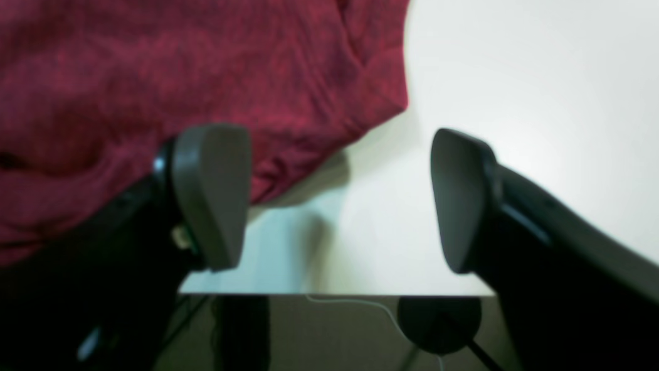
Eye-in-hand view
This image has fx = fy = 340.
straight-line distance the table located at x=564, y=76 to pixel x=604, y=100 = 0.026 meters.
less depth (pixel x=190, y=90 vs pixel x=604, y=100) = Pixel x=190, y=90.
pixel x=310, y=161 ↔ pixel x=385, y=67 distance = 0.052 meters.
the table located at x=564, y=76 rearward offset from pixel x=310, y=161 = 0.022 meters.
